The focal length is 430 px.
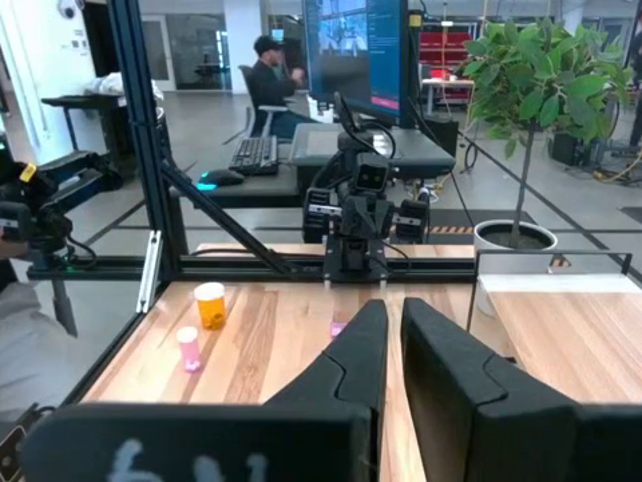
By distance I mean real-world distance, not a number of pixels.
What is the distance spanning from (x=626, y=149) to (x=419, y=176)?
14.062 ft

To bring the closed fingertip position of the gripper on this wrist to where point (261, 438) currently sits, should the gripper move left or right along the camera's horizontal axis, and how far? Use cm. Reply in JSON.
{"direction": "left", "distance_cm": 2.4}

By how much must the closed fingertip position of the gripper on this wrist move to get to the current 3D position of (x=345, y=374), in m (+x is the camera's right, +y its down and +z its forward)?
(-0.015, 0.002, -0.041)

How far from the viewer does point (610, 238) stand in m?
2.911

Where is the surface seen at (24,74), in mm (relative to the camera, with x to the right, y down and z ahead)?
(-2393, -1350, 3665)

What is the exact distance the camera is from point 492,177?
4138 millimetres

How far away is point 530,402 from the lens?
5.6 centimetres

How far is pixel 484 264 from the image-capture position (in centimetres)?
56.1

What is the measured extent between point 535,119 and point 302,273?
486mm

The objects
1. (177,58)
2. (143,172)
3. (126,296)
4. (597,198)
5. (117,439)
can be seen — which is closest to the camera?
(117,439)

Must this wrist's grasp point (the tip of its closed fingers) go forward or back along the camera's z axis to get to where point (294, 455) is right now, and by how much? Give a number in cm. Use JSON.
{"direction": "back", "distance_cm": 7.3}

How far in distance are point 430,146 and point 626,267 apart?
0.840m

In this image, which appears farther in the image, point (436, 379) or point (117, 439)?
point (436, 379)

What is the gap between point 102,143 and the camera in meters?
3.825

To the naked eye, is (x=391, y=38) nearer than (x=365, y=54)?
Yes

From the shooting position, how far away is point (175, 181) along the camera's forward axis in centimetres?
78.0

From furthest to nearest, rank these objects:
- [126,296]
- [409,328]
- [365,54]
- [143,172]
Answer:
[365,54]
[126,296]
[143,172]
[409,328]

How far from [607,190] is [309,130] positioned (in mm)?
3548

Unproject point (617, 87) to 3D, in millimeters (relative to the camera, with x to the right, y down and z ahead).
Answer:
(382, -198, 526)

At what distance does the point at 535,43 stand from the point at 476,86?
88 millimetres

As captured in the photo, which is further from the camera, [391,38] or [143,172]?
[391,38]

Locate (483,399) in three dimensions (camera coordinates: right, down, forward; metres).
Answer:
(0.023, 0.023, 0.060)

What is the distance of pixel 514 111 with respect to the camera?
1.857ft

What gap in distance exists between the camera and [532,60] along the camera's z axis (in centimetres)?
52.0

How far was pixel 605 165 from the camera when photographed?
435.3cm

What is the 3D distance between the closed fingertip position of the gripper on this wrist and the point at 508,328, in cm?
39.1

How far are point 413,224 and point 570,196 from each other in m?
3.732
